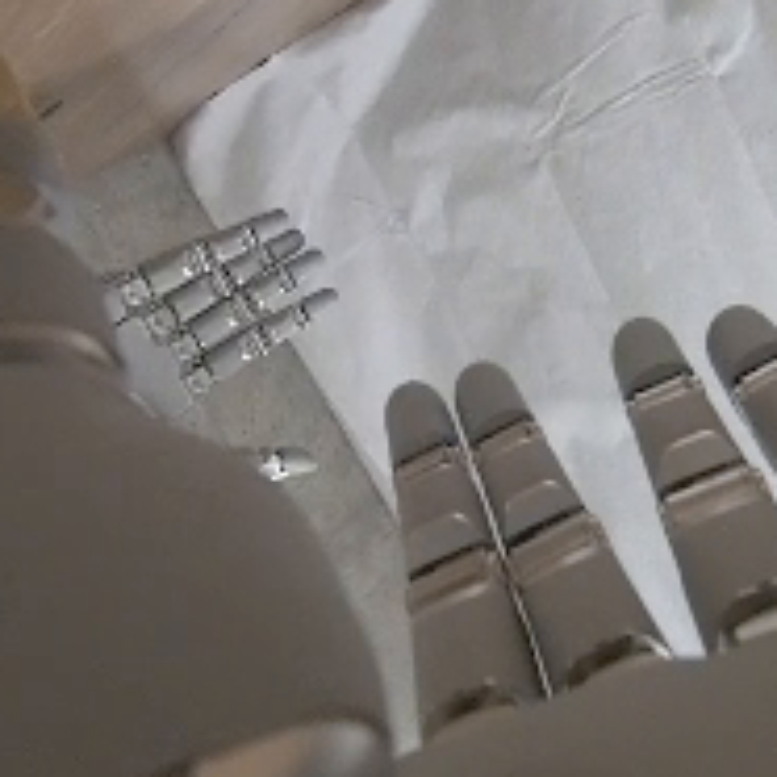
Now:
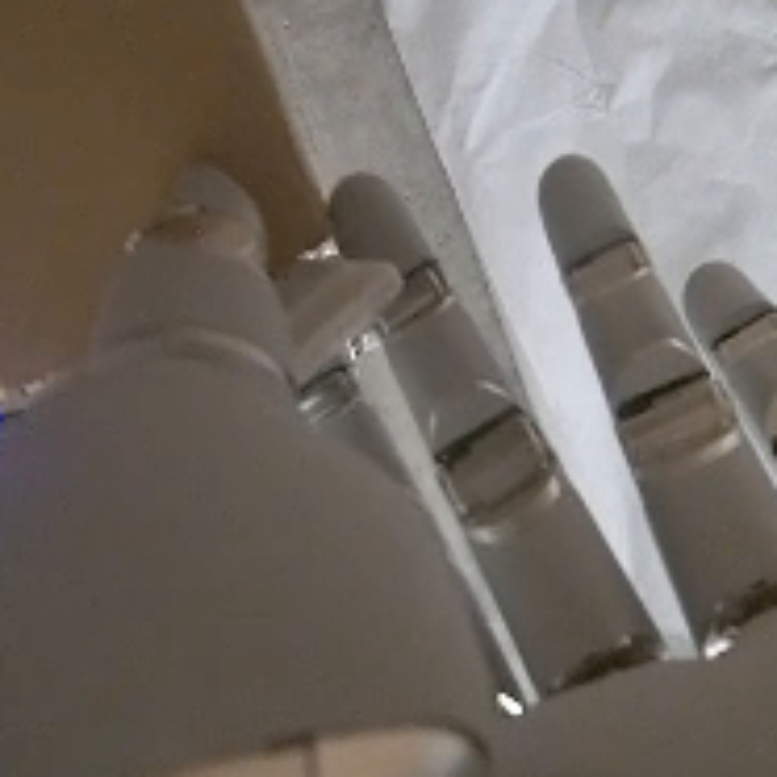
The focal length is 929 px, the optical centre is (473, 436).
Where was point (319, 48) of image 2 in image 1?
[134, 225]
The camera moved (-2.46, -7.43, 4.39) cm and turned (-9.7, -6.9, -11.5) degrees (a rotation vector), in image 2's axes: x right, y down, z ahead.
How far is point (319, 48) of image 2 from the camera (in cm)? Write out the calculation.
Same point in image 1: (134, 225)
Lens distortion: small, but non-square pixels can throw off triangulation
Depth by eye ≈ 96.5 cm
